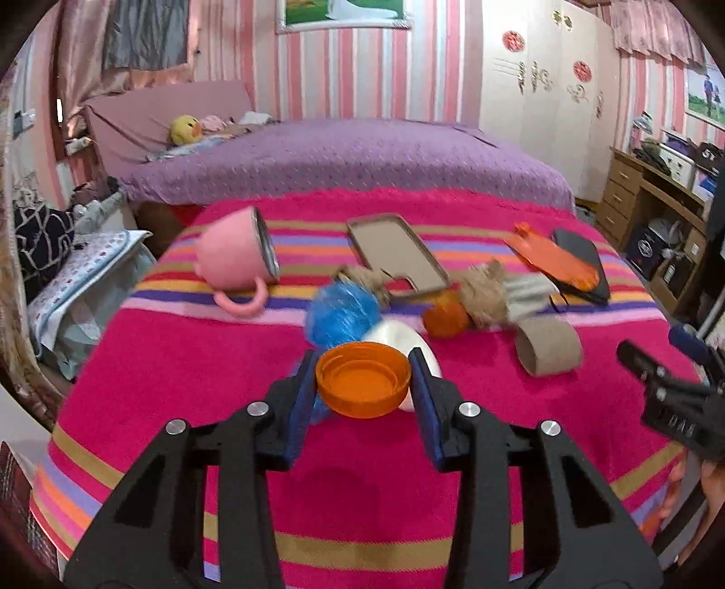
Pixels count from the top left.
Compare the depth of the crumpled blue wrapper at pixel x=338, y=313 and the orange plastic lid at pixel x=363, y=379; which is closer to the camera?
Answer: orange plastic lid
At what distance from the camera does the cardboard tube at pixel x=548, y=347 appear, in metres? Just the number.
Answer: 0.176
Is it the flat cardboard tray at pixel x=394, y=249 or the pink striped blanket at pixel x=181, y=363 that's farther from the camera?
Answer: flat cardboard tray
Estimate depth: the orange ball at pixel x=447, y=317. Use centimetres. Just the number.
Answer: 20.7
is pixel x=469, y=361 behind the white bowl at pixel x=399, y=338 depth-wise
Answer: yes
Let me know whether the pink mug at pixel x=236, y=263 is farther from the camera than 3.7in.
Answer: yes
